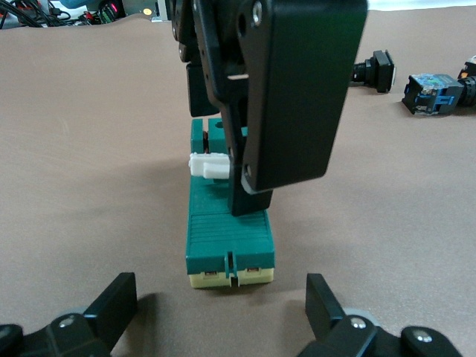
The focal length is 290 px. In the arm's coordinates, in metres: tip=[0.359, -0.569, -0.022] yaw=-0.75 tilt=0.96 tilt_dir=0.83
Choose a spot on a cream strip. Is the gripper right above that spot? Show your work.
Cream strip: pixel (209, 281)
Where the gripper would land: (222, 290)
Gap right in the picture ~ -0.005 m
Gap up in the picture ~ -0.006 m, after correcting for the viewing angle (in raw pixels, the point is above the landing spot)
Picture right, in the arm's axes = (cos(yaw), sin(yaw)) = (cos(-0.75), sin(-0.75)) = (0.732, -0.682)
Picture up, in the arm's axes = (-sin(yaw), cos(yaw)) = (0.682, 0.732)
Move = gap right * picture right + gap up * picture up = -0.005 * (0.732, -0.682) + (-0.006) * (0.682, 0.732) = (-0.008, -0.001) m
Goal = tip + move = (0.359, -0.569) + (-0.008, -0.001) = (0.351, -0.570) m
Length of the move = sqrt((-0.008)**2 + (-0.001)**2) = 0.008 m
Lined up (within 0.02 m)? 0.008 < 0.02, so yes
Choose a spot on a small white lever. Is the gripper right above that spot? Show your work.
Small white lever: pixel (207, 165)
Where the gripper would land: (222, 290)
Gap right in the picture ~ -0.005 m
Gap up in the picture ~ 0.035 m
Picture right, in the arm's axes = (cos(yaw), sin(yaw)) = (cos(-0.75), sin(-0.75)) = (0.732, -0.682)
Picture up, in the arm's axes = (-sin(yaw), cos(yaw)) = (0.682, 0.732)
Move = gap right * picture right + gap up * picture up = -0.005 * (0.732, -0.682) + 0.035 * (0.682, 0.732) = (0.020, 0.029) m
Goal = tip + move = (0.359, -0.569) + (0.020, 0.029) = (0.379, -0.540) m
Length of the move = sqrt(0.020**2 + 0.029**2) = 0.035 m
Lined up (within 0.02 m)? 0.035 >= 0.02, so no
